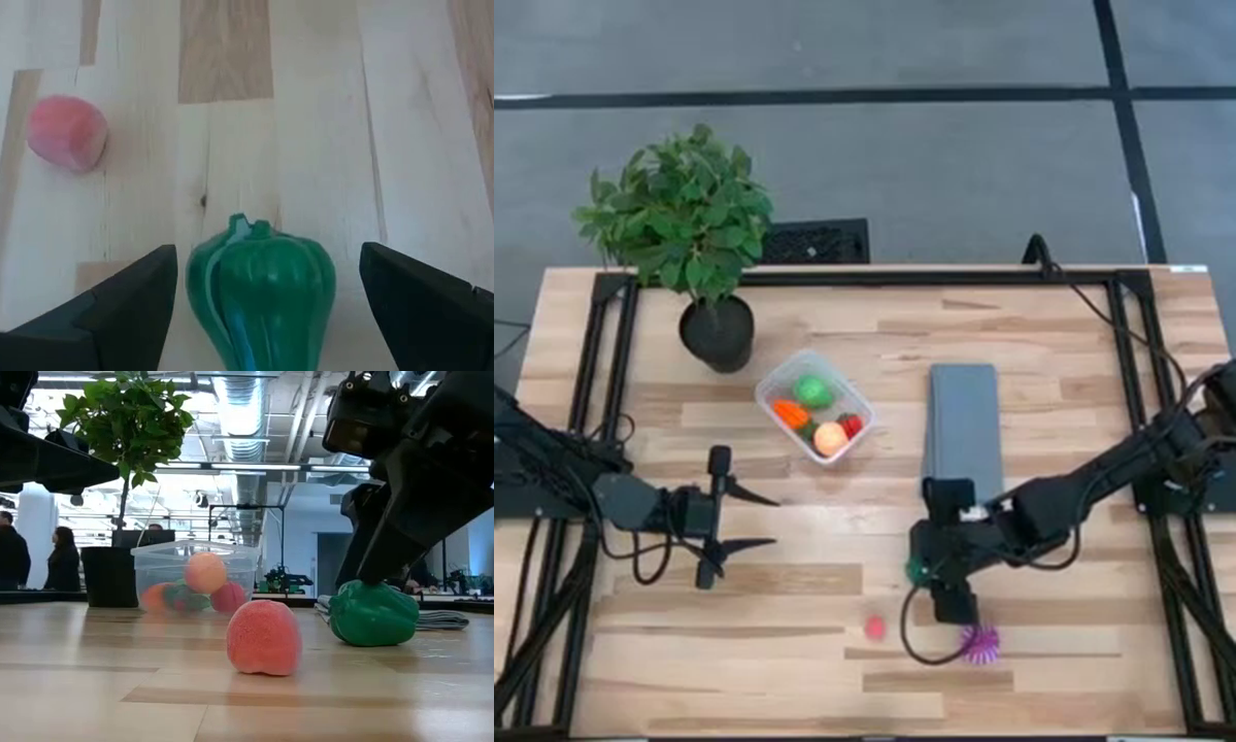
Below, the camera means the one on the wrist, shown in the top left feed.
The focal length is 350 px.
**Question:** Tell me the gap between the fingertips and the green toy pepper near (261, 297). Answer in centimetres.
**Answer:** 1.3 cm.

